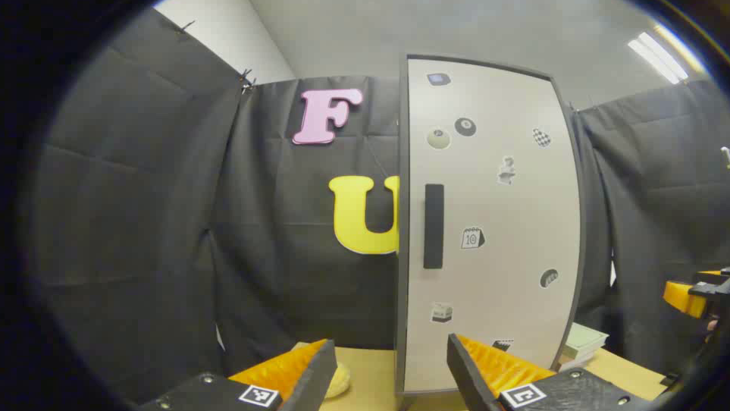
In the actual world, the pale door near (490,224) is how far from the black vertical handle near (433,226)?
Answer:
Roughly 10.6 centimeters in a straight line.
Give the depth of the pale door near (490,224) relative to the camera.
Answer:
About 37.4 centimeters.
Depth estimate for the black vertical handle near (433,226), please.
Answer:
37.6 centimeters.
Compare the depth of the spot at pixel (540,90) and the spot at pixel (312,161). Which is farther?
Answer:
The spot at pixel (312,161) is the more distant one.
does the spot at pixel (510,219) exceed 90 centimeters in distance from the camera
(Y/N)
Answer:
N.
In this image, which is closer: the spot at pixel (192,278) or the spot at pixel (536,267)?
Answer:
the spot at pixel (536,267)
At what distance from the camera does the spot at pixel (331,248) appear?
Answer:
Roughly 83.5 centimeters.
